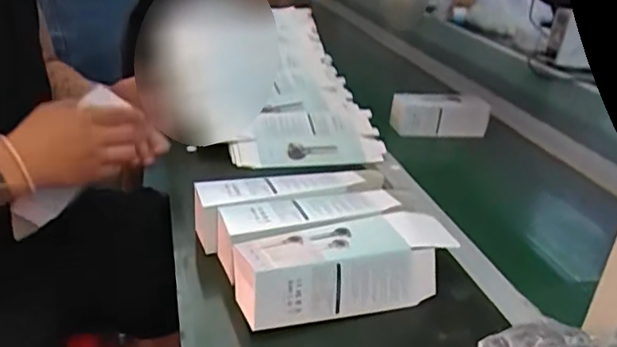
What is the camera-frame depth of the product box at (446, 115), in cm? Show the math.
Edges: (390, 114), (490, 115)
Real size parallel to the image plane: about 18.4 cm
Apparent size = sqrt((490 - 390)^2 + (115 - 114)^2) = 100 px
Focal length: about 580 px
Distance = focal length * real size / apparent size = 580 * 18.4 / 100 = 106.7 cm
